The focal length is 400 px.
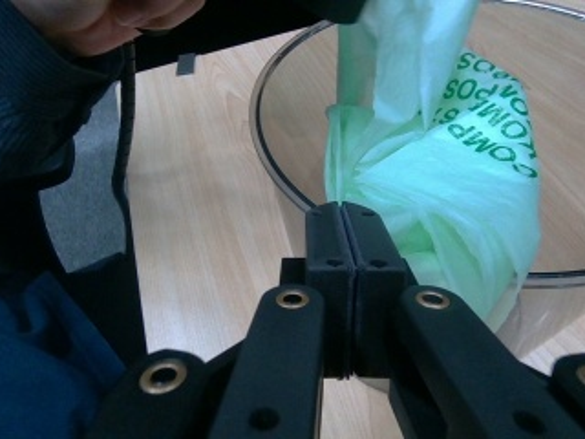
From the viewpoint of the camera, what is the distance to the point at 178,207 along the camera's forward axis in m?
0.34

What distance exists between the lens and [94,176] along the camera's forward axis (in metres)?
1.29

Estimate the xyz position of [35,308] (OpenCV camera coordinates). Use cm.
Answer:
(-21.0, 7.3, 32.7)

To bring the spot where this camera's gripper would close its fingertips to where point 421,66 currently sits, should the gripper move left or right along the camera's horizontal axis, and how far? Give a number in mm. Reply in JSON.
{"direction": "right", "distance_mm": 38}

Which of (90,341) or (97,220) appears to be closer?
(90,341)

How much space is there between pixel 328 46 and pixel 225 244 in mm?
173

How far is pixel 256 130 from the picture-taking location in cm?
14.3

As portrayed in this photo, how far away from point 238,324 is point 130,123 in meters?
0.19

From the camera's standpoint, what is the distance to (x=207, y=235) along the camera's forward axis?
322 mm

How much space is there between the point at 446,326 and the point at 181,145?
37.0 cm

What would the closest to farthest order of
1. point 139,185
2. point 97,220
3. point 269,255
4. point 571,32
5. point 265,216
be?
1. point 571,32
2. point 269,255
3. point 265,216
4. point 139,185
5. point 97,220

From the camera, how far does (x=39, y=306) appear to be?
1.077 feet

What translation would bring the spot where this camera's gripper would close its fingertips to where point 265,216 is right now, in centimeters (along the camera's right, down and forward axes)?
(-3.2, -0.9, 21.5)

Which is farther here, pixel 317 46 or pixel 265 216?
pixel 265 216

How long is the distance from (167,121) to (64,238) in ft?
2.94

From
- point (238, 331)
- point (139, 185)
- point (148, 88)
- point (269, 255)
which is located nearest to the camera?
point (238, 331)

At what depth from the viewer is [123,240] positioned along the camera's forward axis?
111.6cm

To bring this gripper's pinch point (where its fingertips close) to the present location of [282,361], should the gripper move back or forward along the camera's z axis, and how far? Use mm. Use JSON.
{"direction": "back", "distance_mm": 56}

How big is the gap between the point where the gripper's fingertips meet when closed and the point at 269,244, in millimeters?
199

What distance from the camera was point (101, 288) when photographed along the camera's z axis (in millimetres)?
361

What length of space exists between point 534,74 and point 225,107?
30.6 cm

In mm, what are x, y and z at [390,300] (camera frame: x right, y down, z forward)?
(19, 16, 77)

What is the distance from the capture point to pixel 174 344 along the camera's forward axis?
266 millimetres

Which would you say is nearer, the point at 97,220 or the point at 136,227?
the point at 136,227

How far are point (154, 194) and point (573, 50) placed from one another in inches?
12.36

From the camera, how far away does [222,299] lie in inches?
11.19

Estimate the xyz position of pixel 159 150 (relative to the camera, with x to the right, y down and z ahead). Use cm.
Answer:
(-13.1, -6.8, 39.4)
